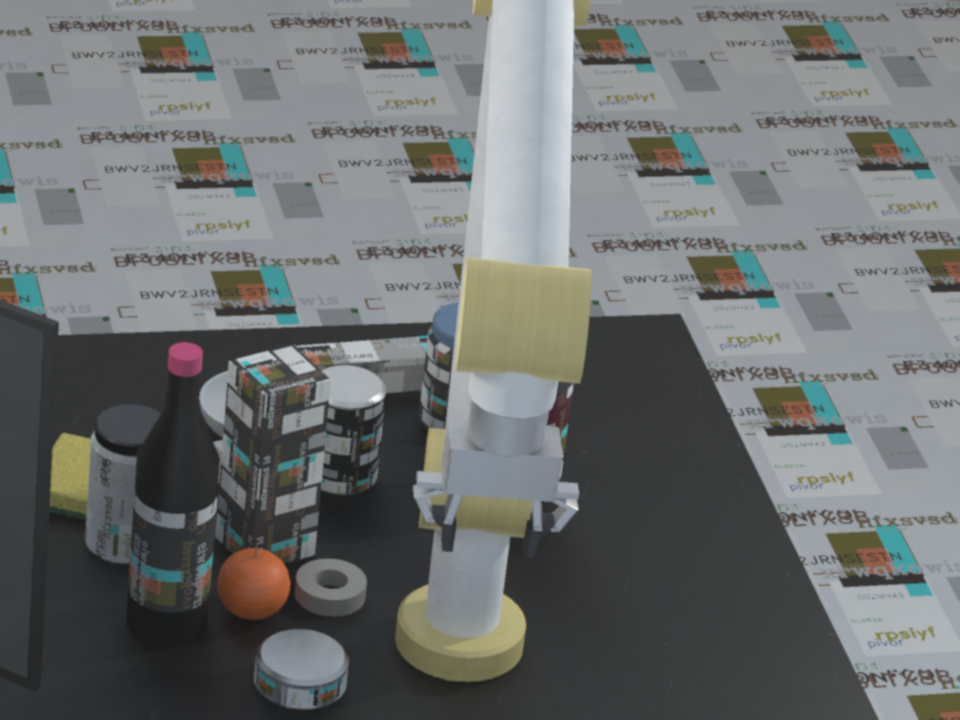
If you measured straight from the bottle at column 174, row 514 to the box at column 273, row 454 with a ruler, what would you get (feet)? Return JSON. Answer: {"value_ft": 0.5}
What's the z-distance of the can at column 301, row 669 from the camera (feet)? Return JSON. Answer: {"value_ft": 12.0}
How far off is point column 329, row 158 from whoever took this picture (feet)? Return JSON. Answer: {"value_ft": 19.4}
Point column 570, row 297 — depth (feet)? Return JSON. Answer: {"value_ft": 10.4}
